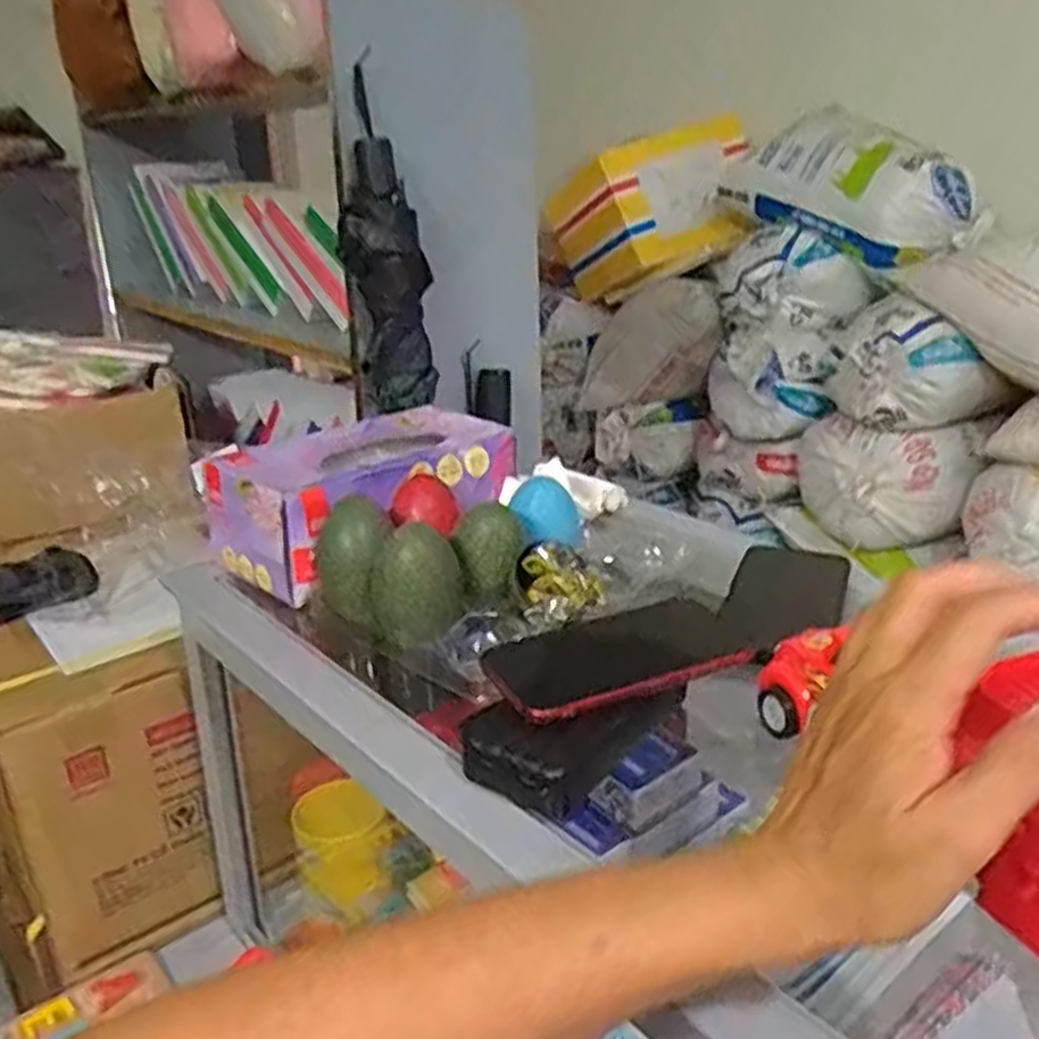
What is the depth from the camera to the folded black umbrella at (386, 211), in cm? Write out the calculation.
Edges: (353, 63), (413, 409)
Real size across the view: about 32.3 cm
Size in the image = sqrt((413 - 353)^2 + (409 - 63)^2) = 351 px
Focal length: about 910 px
Depth = focal length * real size / size in the image = 910 * 32.3 / 351 = 83.7 cm
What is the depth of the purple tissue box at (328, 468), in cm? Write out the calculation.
Edges: (210, 536), (516, 472)
Real size across the view: about 26.4 cm
Size in the image = sqrt((516 - 210)^2 + (536 - 472)^2) = 313 px
Depth = focal length * real size / size in the image = 910 * 26.4 / 313 = 76.8 cm
